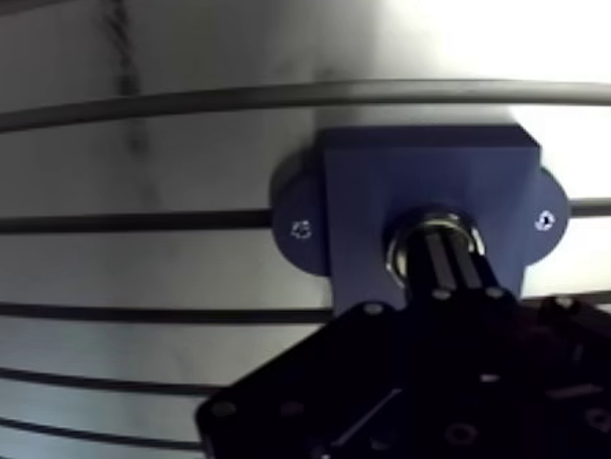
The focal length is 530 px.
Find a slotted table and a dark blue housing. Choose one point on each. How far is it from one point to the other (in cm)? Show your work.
Slotted table: pixel (183, 107), depth ≈ 19.5 cm
Dark blue housing: pixel (361, 204), depth ≈ 18.1 cm
Offset across the image ≈ 7.8 cm
Depth offset = 19.5 - 18.1 = 1.4 cm
Distance = √(offset across the image² + depth offset²) = √(7.8² + 1.4²) = 7.9 cm
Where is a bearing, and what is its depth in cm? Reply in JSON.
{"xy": [398, 248], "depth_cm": 18.2}
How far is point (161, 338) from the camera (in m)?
0.240
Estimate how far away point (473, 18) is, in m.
0.176
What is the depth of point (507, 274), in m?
0.194
